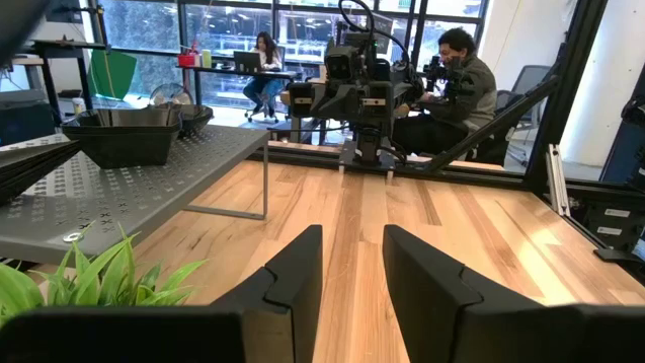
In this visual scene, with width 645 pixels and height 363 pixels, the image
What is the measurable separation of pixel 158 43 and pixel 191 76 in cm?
56.4

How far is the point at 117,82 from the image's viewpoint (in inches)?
172.68

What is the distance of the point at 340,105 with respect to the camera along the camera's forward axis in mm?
532

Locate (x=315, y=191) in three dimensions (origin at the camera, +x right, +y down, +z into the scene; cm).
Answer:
(-1.4, 1.8, 62.3)

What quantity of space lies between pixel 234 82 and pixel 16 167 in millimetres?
4591

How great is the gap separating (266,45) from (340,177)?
160.98 inches

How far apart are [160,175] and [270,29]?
4.47 meters

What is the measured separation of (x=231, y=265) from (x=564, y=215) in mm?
592

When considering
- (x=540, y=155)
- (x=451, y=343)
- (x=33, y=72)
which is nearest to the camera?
(x=451, y=343)

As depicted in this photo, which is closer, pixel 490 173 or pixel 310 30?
pixel 490 173

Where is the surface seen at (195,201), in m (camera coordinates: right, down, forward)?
(-0.210, 0.033, 0.544)

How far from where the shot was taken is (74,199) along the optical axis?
0.23 metres

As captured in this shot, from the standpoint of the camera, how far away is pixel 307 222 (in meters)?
0.50

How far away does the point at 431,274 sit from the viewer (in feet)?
0.23

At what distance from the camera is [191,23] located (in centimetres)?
426.7

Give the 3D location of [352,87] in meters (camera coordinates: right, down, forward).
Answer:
(0.049, -0.152, 0.533)

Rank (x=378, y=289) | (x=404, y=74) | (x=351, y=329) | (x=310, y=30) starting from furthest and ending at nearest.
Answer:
(x=310, y=30) → (x=404, y=74) → (x=378, y=289) → (x=351, y=329)

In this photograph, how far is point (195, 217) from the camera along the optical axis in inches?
19.54

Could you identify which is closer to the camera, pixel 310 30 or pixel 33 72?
pixel 33 72

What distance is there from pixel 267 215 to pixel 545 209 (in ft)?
1.71

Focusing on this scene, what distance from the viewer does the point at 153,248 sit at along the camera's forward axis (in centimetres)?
41.2

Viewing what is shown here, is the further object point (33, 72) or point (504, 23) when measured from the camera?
point (504, 23)

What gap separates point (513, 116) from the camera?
0.66m
